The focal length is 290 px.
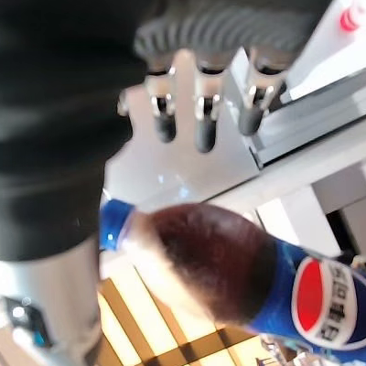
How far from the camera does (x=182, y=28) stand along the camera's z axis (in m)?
0.077

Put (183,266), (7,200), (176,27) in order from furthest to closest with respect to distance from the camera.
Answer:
(183,266)
(176,27)
(7,200)

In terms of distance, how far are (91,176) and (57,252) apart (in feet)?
0.068

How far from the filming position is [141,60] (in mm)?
63

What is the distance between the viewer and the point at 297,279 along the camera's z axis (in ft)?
0.456

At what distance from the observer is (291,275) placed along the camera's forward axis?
5.47 inches

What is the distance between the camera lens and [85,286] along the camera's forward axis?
3.01 inches

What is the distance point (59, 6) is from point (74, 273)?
0.057 m

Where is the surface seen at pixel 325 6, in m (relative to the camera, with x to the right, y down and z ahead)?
(0.035, -0.043, 0.078)

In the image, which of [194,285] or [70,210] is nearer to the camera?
[70,210]

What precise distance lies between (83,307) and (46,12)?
0.233 ft

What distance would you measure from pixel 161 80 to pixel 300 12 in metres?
0.095

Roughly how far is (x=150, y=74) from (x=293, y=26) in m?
0.087

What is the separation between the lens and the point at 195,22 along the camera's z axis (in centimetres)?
7.6

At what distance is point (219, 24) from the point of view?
0.261 ft

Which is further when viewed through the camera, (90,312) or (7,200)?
(90,312)

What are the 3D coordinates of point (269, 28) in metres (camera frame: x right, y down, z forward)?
(0.023, -0.042, 0.085)

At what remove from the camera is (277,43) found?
3.63 inches

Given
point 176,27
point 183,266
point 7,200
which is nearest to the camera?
point 7,200

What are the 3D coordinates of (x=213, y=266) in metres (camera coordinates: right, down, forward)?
(0.014, 0.039, 0.132)

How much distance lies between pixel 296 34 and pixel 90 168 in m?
0.070

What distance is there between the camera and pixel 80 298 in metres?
0.076
